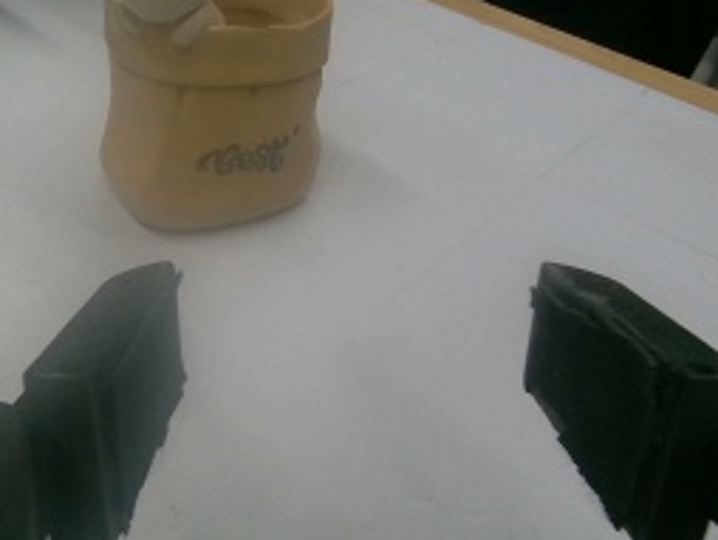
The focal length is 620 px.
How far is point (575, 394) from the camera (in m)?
0.09
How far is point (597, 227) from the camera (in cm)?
26.7
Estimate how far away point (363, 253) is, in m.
0.24
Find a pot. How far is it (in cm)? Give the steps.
Pixel: (216, 89)
Edges: (111, 90), (318, 90)
Span in the image = 318 − 111 = 207 px
True span ≈ 7.1 cm
Distance = focal length × true span / span in the image = 620 × 7.1 / 207 = 21.3 cm
